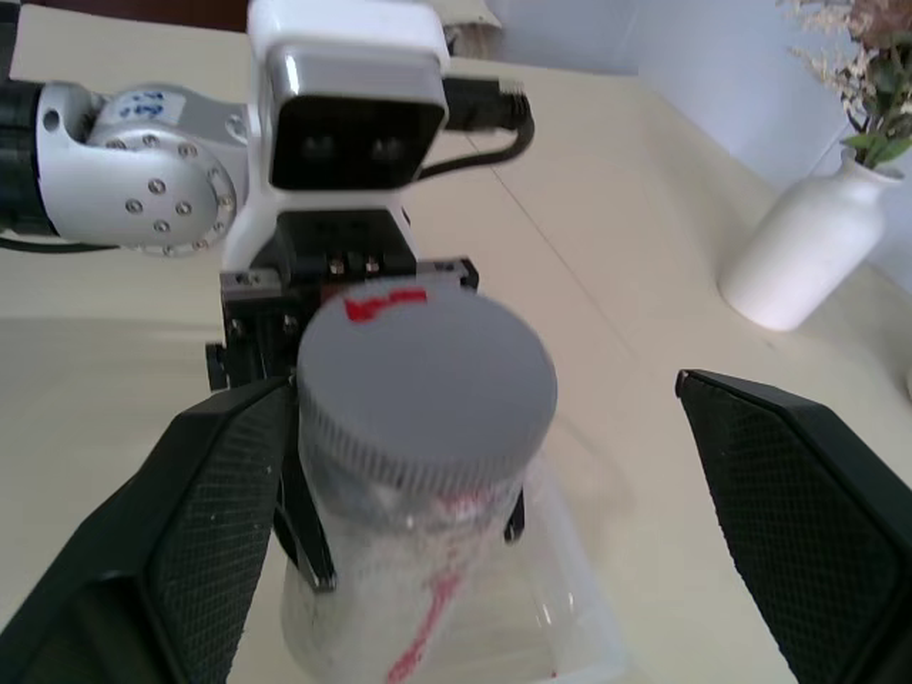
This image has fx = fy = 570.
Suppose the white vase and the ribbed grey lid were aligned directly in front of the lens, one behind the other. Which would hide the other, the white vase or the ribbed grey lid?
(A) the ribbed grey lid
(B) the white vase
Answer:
A
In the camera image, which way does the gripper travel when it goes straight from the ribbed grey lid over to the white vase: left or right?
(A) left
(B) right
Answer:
B
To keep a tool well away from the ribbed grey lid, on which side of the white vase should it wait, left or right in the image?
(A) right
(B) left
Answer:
A
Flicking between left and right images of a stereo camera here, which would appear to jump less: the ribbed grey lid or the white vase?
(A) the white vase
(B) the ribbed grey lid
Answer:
A
